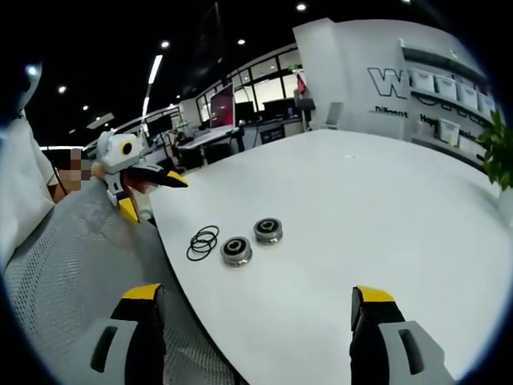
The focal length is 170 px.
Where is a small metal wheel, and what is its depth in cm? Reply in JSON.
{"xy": [268, 228], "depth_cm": 23.7}
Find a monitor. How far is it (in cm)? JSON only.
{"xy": [223, 100], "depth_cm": 74.4}
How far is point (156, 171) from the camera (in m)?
0.290
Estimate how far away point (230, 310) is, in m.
0.158
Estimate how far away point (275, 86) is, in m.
3.001
